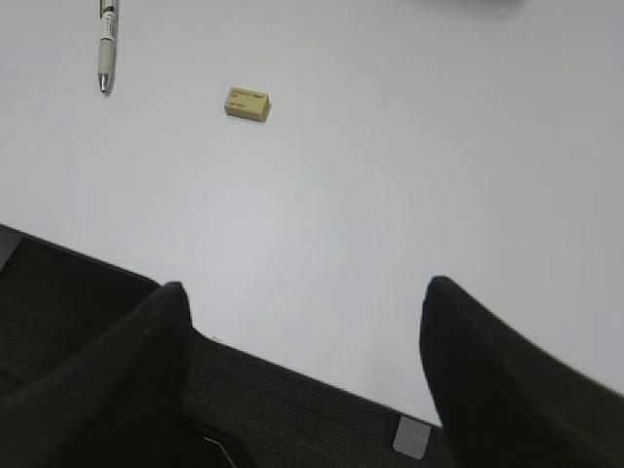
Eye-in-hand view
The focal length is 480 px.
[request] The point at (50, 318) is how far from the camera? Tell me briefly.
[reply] 1054 mm from the camera.
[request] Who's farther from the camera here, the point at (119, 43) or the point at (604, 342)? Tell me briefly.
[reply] Probably the point at (119, 43).
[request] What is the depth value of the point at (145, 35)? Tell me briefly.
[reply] The camera is 428 mm from the point at (145, 35).
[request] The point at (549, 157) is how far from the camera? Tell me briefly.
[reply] It's about 375 mm away.
